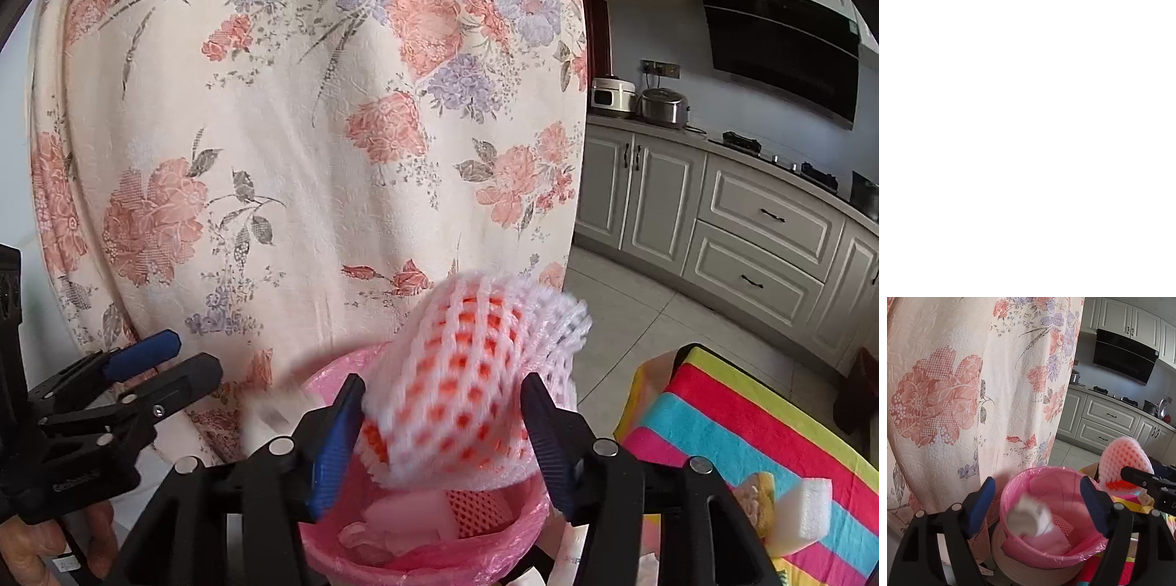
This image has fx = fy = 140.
Input: Judging from the image, how far is the pink liner at [1045, 469] from the point at [1058, 453]? Give it in millimetres. Leave out the unit.
Output: 1398
Input: What is the depth value of the floral curtain at [947, 395]? Give it in millimetres. Leave out the unit.
Output: 107
Input: What's the camera depth reading for the pink liner at [1045, 469]? Give it in millimetres. Leave out the unit.
Output: 344
Input: Which has more distance from the camera: the point at [1105, 430] or the point at [1061, 500]?
Output: point at [1105, 430]
Input: Between the point at [1143, 366] and the point at [1135, 483], what's closest to the camera?
Output: point at [1135, 483]
